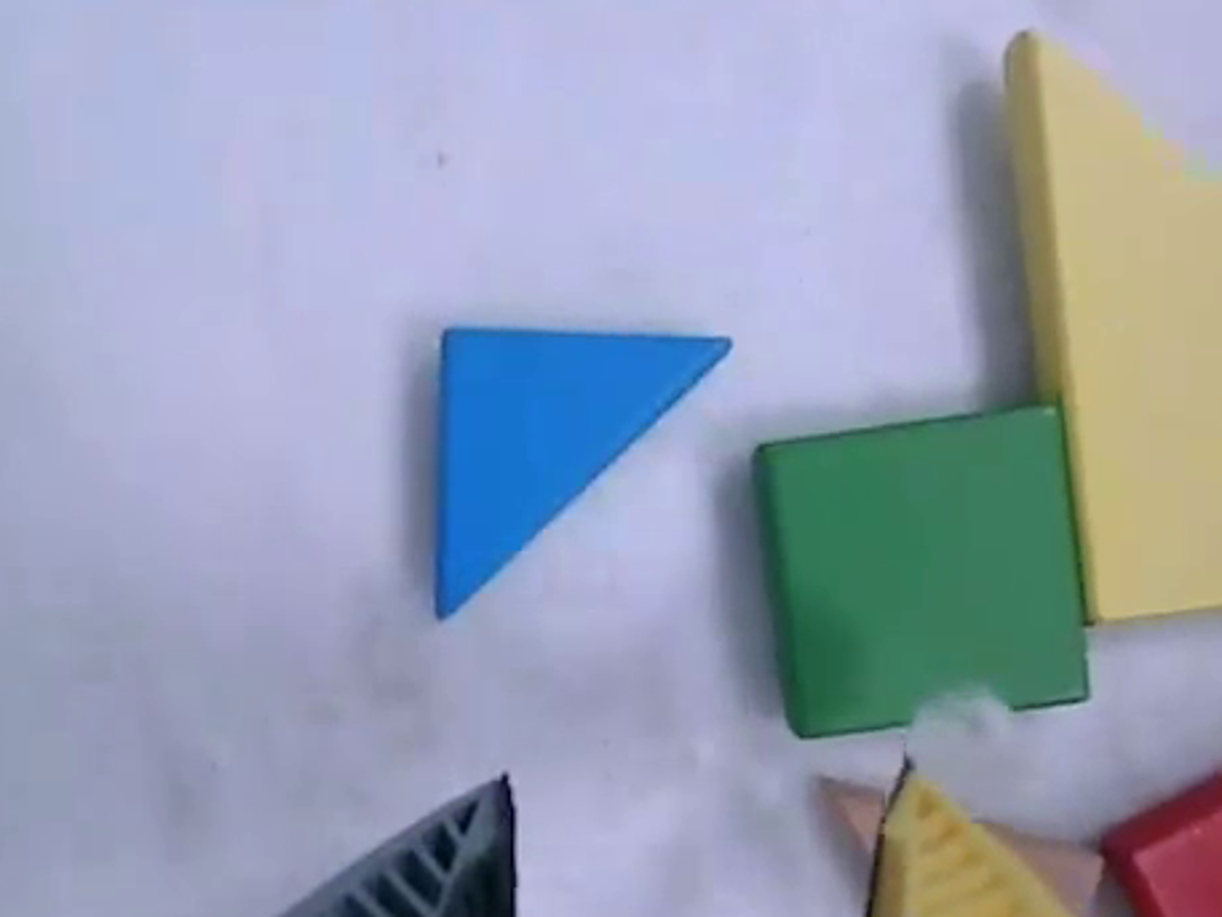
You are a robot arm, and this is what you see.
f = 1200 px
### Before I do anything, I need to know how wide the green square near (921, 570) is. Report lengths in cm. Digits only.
3.6

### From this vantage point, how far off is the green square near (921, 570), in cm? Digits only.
14.2

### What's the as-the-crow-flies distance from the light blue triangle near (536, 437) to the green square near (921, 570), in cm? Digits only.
4.8

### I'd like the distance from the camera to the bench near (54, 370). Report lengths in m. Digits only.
0.152

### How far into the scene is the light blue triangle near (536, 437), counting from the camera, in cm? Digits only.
14.2

